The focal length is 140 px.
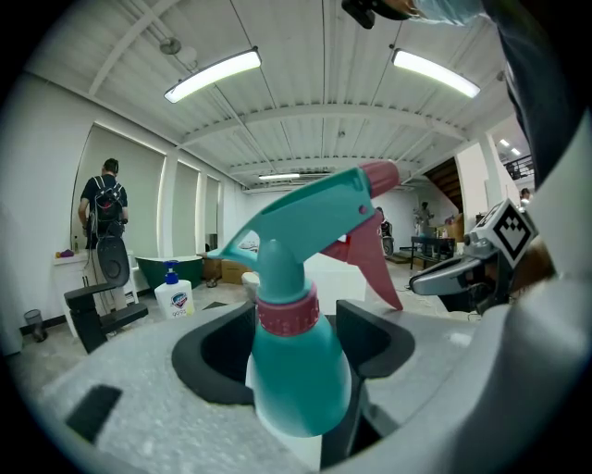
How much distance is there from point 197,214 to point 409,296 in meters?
4.670

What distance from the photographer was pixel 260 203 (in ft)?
16.488

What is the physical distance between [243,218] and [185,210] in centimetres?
242.5

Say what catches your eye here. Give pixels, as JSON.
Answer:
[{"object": "bottle", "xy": [298, 369]}]

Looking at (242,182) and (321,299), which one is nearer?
(321,299)

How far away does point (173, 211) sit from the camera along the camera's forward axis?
7.579 feet

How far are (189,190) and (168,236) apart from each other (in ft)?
3.946

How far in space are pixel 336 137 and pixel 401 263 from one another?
404.0 cm

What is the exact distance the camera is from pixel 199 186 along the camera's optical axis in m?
2.987

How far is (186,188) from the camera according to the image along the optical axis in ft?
8.575

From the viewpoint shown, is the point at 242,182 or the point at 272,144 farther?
the point at 242,182

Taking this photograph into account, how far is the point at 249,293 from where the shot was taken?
5.914ft

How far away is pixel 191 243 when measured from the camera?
2826 mm

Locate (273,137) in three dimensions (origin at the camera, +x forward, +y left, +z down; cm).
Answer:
(253.2, 47.6, -201.8)

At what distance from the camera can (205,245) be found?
10.622 ft

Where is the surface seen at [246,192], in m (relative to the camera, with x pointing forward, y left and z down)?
(4.868, 1.834, -1.580)

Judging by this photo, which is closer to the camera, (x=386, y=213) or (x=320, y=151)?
(x=320, y=151)

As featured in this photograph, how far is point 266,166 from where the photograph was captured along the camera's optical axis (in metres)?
3.587
